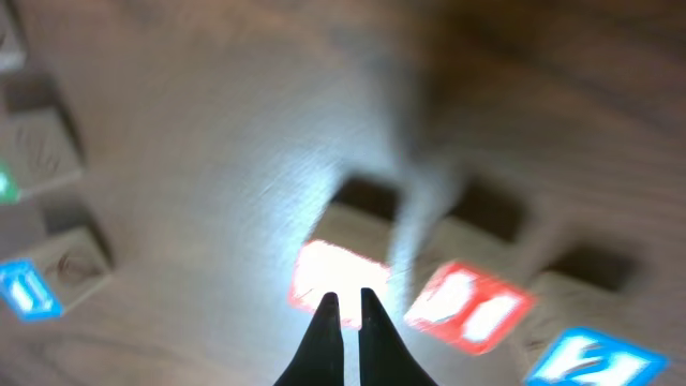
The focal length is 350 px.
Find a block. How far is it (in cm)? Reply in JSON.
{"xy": [54, 273], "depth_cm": 15.9}
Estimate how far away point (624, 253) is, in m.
0.125
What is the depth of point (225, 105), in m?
0.135
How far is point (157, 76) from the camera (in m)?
0.137
